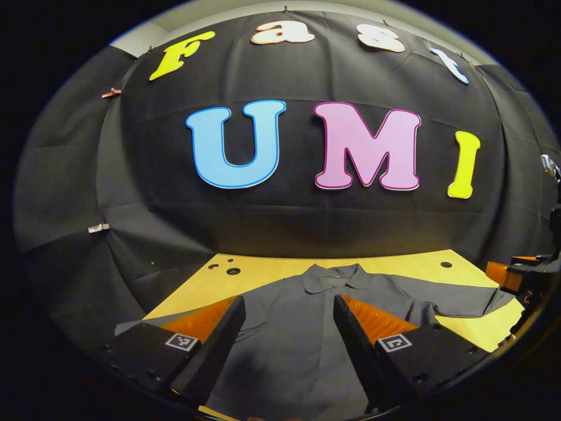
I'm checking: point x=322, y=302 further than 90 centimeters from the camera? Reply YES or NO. NO
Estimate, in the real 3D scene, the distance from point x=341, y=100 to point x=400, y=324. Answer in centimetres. 61.3
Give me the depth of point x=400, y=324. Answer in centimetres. 8.2
